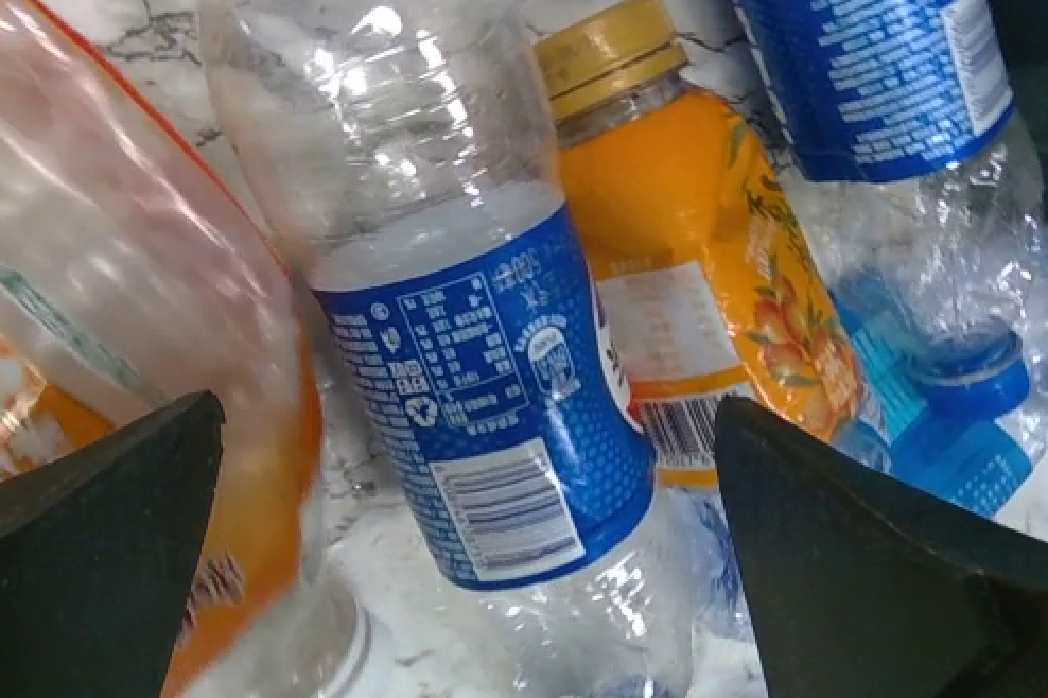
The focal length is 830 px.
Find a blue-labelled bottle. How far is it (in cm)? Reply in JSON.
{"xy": [376, 88], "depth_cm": 15.2}
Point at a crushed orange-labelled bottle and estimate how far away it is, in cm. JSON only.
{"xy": [715, 300], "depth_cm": 18.2}
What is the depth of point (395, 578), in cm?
22.7
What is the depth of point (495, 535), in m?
0.177
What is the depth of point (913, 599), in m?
0.078
